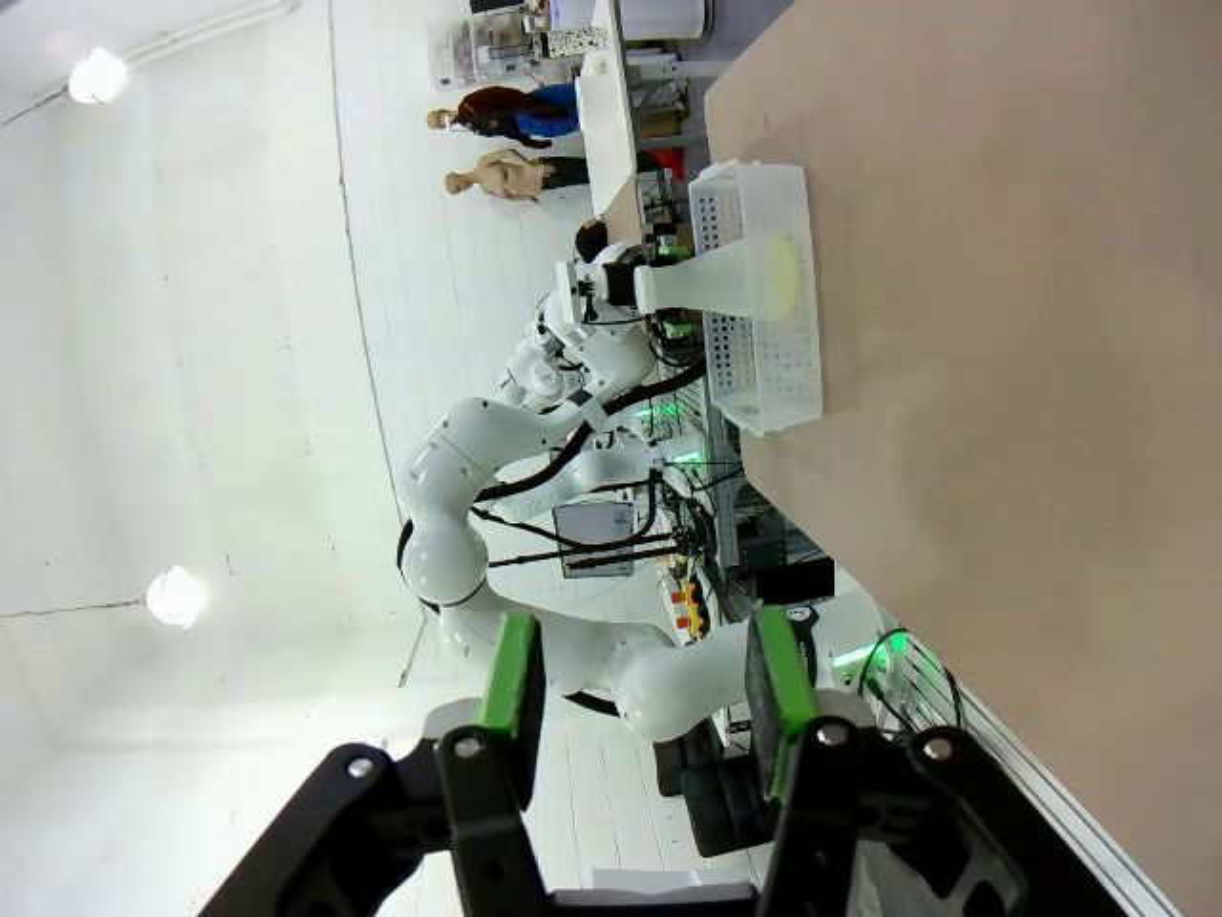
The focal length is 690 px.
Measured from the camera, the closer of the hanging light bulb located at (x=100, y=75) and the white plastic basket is the white plastic basket.
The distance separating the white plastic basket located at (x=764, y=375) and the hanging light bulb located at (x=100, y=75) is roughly 5308 millimeters.
